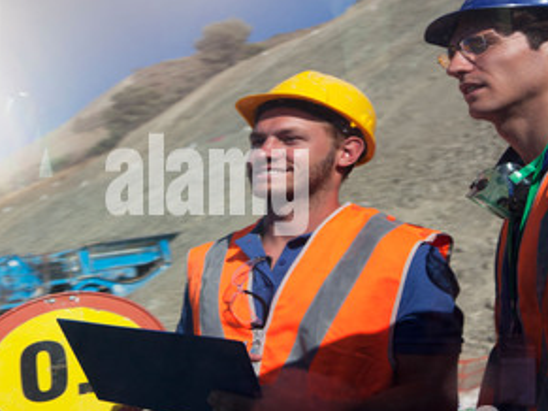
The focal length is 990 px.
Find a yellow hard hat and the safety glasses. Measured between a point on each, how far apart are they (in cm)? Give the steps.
Yellow hard hat: pixel (324, 98), depth ≈ 192.9 cm
Safety glasses: pixel (243, 295), depth ≈ 185.8 cm
Difference in the image plane ≈ 40.9 cm
Depth difference = 192.9 − 185.8 = 7.1 cm
Distance = √(difference in the image plane² + depth difference²) = √(40.9² + 7.1²) = 41.5 cm
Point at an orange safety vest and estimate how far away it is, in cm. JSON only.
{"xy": [309, 325], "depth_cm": 176.2}
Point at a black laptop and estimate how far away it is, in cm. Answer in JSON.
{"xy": [161, 368], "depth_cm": 162.0}
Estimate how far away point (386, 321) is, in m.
1.767
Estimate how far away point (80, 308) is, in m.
1.912
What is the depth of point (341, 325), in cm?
175.8
